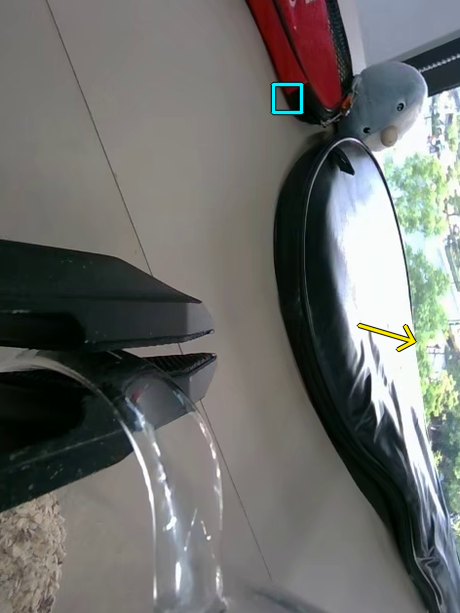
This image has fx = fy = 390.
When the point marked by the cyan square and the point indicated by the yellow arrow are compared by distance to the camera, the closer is the point marked by the cyan square.
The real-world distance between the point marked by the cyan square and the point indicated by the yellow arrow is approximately 10.7 in.
